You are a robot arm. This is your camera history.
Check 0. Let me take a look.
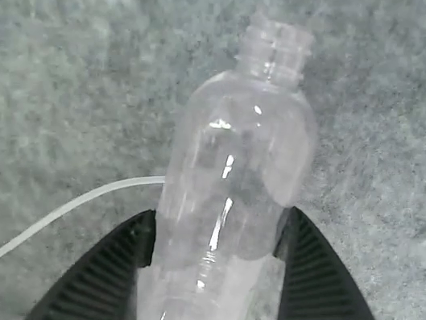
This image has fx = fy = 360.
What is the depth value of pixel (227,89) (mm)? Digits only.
145
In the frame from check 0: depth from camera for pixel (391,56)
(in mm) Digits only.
161
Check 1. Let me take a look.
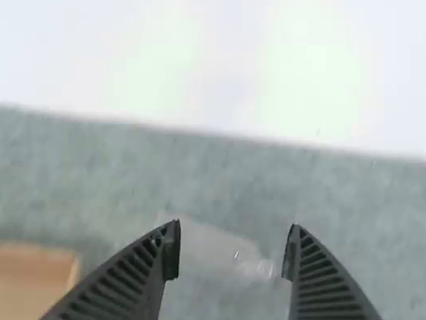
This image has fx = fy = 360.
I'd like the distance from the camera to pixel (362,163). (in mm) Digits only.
465
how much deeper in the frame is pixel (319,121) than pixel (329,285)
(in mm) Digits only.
351
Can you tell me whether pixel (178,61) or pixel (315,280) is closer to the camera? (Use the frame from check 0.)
pixel (315,280)
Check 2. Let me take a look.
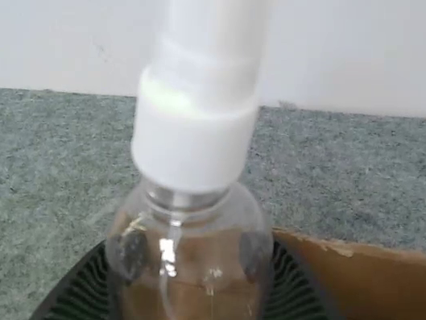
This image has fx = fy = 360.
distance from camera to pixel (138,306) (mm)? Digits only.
96
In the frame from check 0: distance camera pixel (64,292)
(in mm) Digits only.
88
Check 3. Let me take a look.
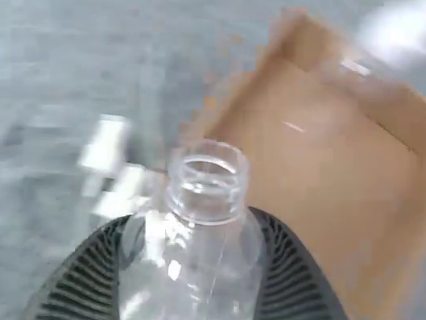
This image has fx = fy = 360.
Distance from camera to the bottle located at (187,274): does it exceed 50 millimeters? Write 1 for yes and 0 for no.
1
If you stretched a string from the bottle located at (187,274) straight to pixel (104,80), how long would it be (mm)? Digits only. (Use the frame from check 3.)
258
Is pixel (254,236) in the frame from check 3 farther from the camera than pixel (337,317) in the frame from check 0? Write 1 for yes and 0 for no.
1
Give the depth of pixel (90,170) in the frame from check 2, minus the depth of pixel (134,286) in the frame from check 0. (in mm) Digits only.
213
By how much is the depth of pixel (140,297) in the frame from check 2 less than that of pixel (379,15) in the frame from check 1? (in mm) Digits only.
256
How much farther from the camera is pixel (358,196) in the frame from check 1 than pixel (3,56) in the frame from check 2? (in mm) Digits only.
60
